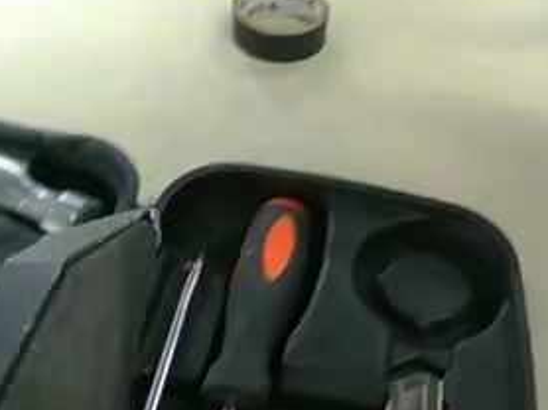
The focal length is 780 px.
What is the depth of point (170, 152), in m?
0.328
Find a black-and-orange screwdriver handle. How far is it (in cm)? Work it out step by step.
Pixel: (269, 278)
Opposite edges: (230, 294), (295, 311)
Size in pixels = sqrt((295 - 230)^2 + (311 - 294)^2) = 67 px
Real size: about 2.3 cm
Depth = focal length * real size / size in pixels = 780 * 2.3 / 67 = 26.8 cm
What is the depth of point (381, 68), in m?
0.385
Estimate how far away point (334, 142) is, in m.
0.343
